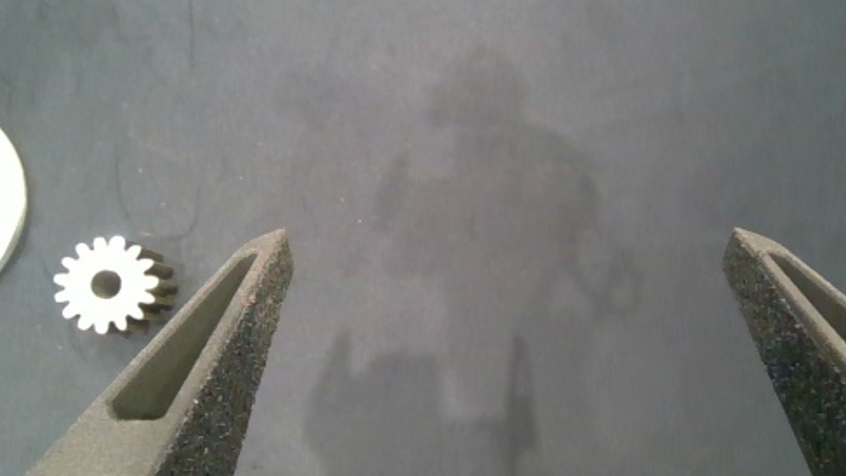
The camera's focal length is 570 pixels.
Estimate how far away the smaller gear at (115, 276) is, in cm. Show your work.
Actual span ≈ 5.0 cm
Opposite edges: (115, 237), (115, 330)
Span in the image = 330 − 237 = 93 px
Depth = focal length × actual span ÷ span in the image = 570 × 5.0 ÷ 93 = 30.6 cm
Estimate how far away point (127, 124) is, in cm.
33.2
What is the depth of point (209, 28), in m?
0.344
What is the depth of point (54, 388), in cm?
31.0
